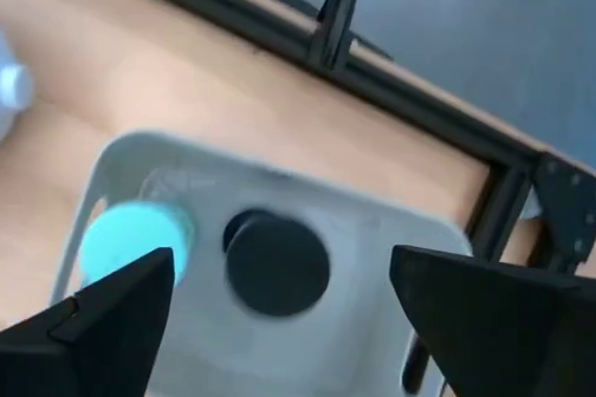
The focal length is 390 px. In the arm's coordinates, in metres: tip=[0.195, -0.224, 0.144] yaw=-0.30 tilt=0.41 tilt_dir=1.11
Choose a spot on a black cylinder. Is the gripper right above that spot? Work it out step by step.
Black cylinder: pixel (277, 262)
Going straight down, the gripper lands at: (266, 248)
Error right in the picture ≈ 0.005 m
Error up in the picture ≈ -0.006 m
Picture right, in the arm's axes = (cos(yaw), sin(yaw)) = (cos(-0.30), sin(-0.30)) = (0.955, -0.296)
Picture up, in the arm's axes = (-sin(yaw), cos(yaw)) = (0.296, 0.955)
Move = error right · picture right + error up · picture up = 0.005 · (0.955, -0.296) + (-0.006) · (0.296, 0.955) = (0.003, -0.007) m
Goal = tip + move = (0.195, -0.224) + (0.003, -0.007) = (0.198, -0.231) m
Distance to move = √(0.003² + (-0.007)²) = 0.008 m
Lined up (within 0.02 m)? 0.008 < 0.02, so yes
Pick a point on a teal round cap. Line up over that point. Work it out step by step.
Teal round cap: pixel (133, 245)
Going straight down, the gripper lands at: (266, 248)
Error right in the picture ≈ -0.056 m
Error up in the picture ≈ 0.002 m
Picture right, in the arm's axes = (cos(yaw), sin(yaw)) = (cos(-0.30), sin(-0.30)) = (0.955, -0.296)
Picture up, in the arm's axes = (-sin(yaw), cos(yaw)) = (0.296, 0.955)
Move = error right · picture right + error up · picture up = -0.056 · (0.955, -0.296) + 0.002 · (0.296, 0.955) = (-0.053, 0.018) m
Goal = tip + move = (0.195, -0.224) + (-0.053, 0.018) = (0.142, -0.206) m
Distance to move = √((-0.053)² + 0.018²) = 0.056 m
Lined up to begin with (within 0.02 m)? 0.056 ≥ 0.02, so no
